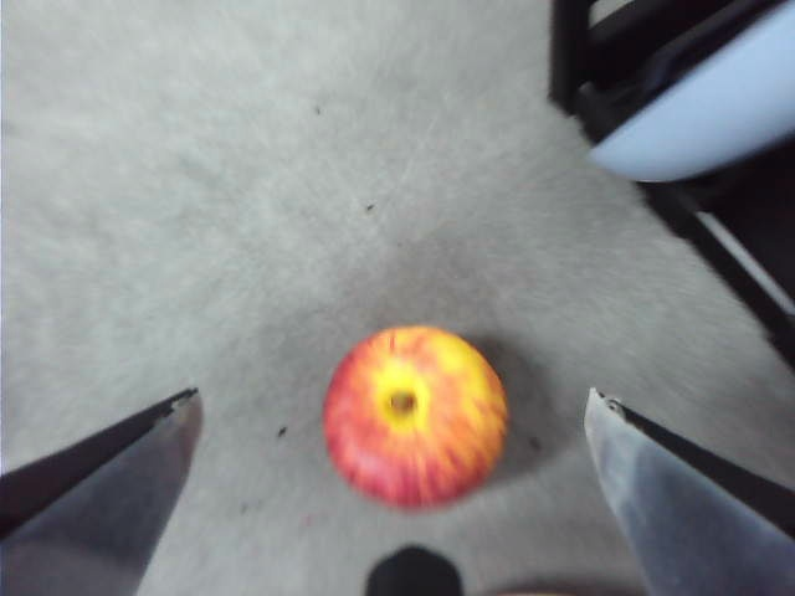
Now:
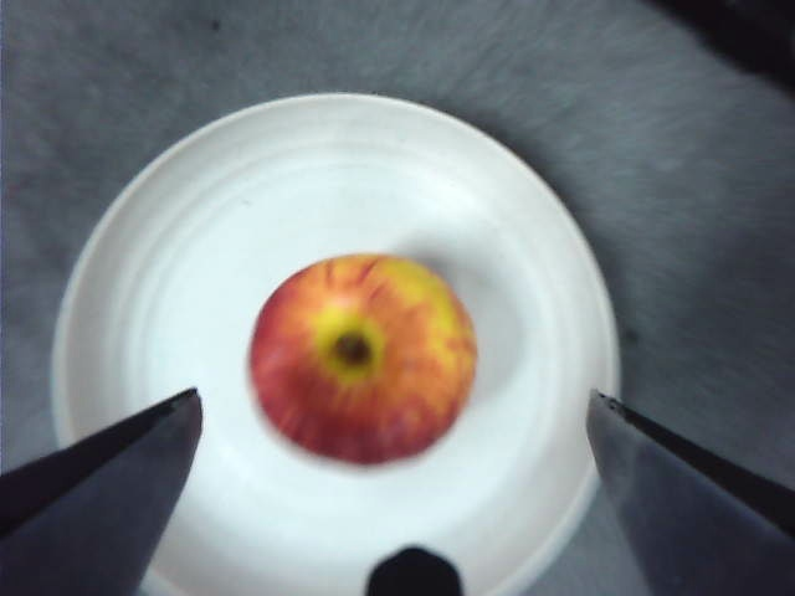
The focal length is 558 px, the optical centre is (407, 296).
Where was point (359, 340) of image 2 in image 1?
moved
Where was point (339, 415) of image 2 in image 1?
moved
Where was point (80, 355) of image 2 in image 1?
out of view
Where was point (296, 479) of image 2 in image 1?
out of view
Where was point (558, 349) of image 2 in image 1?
out of view
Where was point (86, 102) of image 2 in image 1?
hidden
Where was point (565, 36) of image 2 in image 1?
out of view
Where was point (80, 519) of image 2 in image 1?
on the gripper
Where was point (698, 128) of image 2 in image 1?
out of view
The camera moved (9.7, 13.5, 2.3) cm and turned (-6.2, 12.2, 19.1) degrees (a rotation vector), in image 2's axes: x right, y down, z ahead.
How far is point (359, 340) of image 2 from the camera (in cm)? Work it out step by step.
Match in image 1: it moved, so can't triangulate
Estimated depth ~ 15.3 cm
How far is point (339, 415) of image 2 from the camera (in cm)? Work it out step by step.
Match in image 1: it moved, so can't triangulate
Estimated depth ~ 15.1 cm
